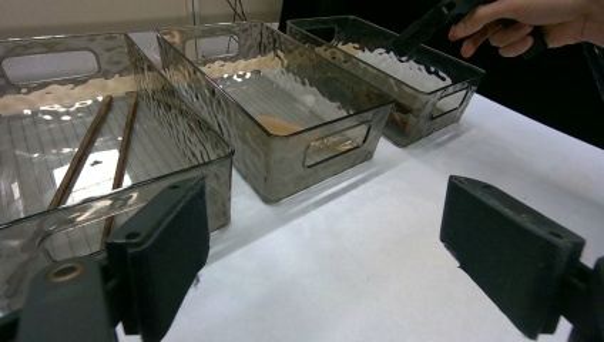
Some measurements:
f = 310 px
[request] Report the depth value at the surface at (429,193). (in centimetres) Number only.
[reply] 33.0
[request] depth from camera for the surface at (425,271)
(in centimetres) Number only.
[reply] 25.3
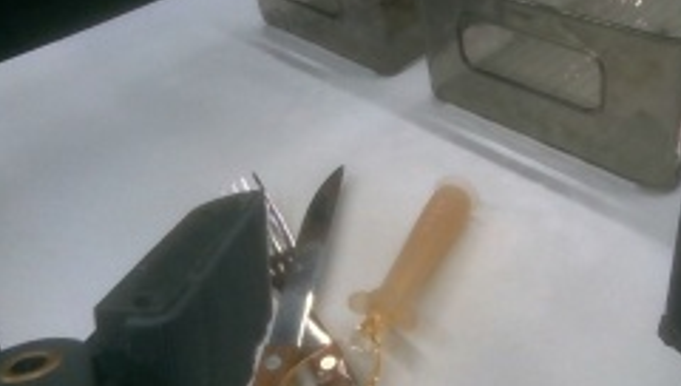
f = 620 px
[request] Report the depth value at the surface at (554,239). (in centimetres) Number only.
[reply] 25.6
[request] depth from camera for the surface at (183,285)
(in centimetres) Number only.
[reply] 7.3
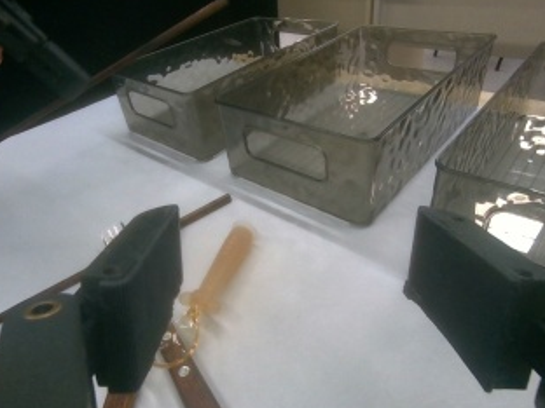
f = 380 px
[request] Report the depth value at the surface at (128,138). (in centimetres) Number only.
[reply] 45.9
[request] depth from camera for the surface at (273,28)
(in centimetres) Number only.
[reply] 56.9
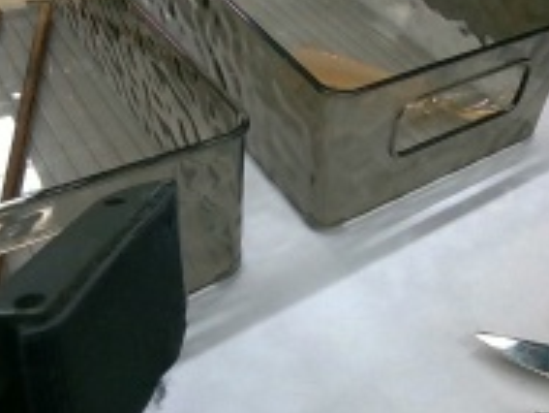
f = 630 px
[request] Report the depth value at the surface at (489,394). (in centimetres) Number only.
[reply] 22.9
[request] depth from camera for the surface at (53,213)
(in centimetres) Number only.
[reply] 19.6
